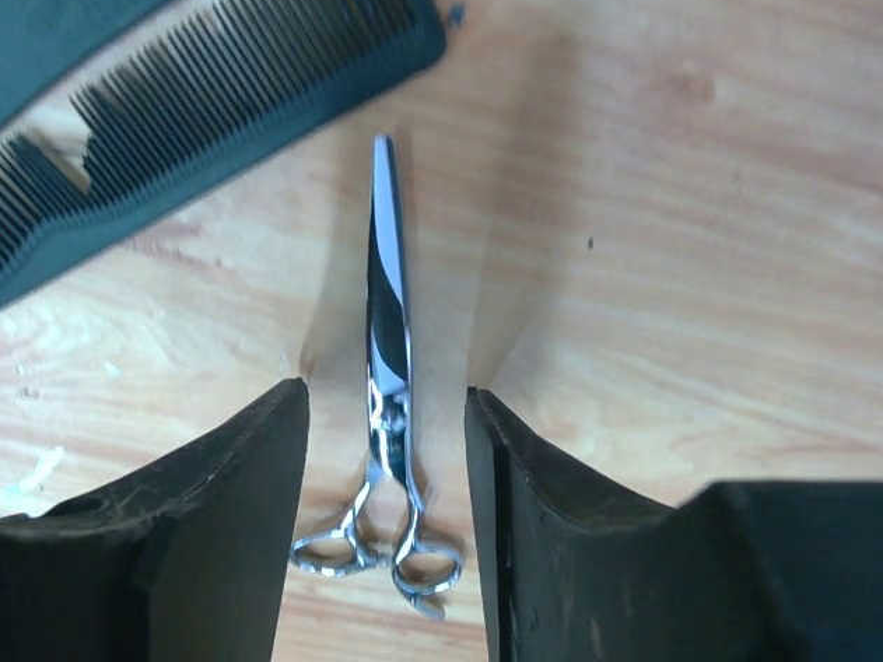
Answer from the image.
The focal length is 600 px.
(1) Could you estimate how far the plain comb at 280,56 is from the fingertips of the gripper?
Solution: 0.080m
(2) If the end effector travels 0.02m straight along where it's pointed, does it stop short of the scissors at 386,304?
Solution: no
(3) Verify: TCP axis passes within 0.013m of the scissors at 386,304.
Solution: no
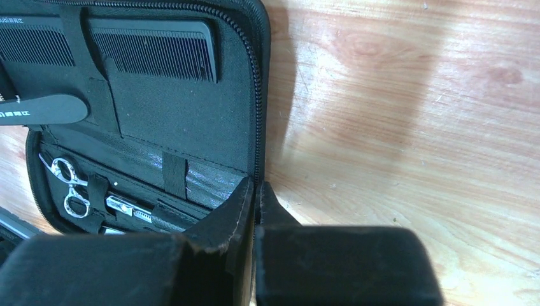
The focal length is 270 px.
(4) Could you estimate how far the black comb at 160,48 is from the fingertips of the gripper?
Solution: 0.084m
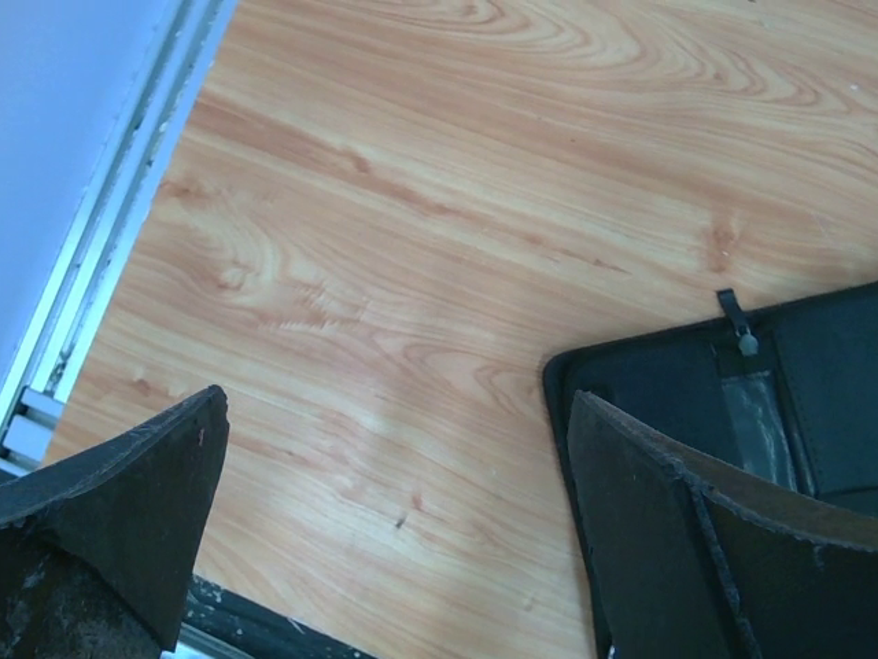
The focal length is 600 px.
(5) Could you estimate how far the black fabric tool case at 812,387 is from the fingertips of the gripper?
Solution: 0.261m
